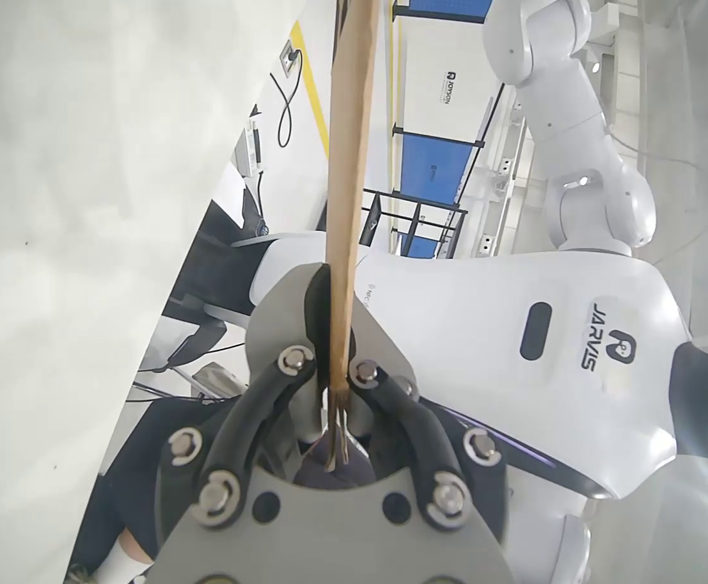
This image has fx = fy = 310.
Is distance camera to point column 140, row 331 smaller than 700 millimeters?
Yes

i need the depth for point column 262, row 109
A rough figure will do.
1371 millimeters

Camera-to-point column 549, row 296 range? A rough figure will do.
363 millimeters

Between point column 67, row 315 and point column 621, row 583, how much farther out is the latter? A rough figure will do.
2754 millimeters

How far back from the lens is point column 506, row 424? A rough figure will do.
355 millimeters

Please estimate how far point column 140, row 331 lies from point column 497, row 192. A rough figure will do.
5361 millimeters

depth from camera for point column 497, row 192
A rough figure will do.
4823 millimeters

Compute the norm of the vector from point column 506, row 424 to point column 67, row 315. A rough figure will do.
471 millimeters

